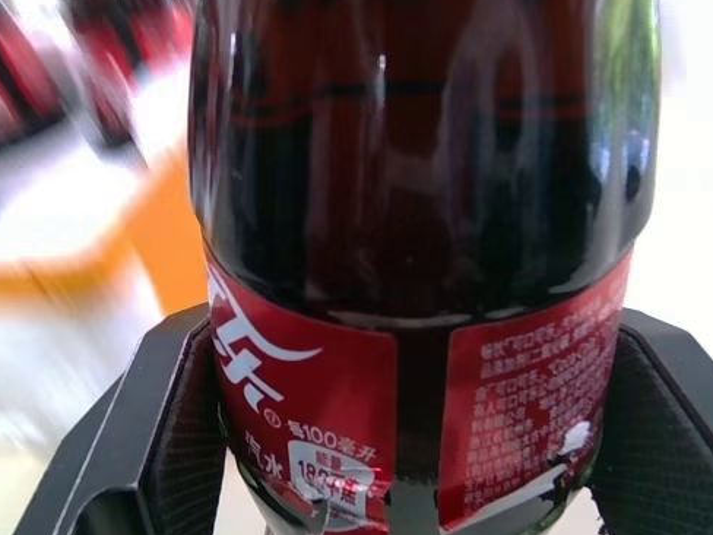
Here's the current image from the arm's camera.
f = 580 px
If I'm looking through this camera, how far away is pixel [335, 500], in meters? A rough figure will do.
approx. 0.06 m
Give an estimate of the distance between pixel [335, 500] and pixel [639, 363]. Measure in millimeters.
approx. 40 mm
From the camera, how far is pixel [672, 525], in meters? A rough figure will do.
approx. 0.06 m
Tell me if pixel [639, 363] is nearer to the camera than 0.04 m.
no
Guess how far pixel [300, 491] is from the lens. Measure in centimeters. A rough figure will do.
approx. 6 cm
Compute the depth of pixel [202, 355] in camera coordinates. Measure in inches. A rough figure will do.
approx. 3 in
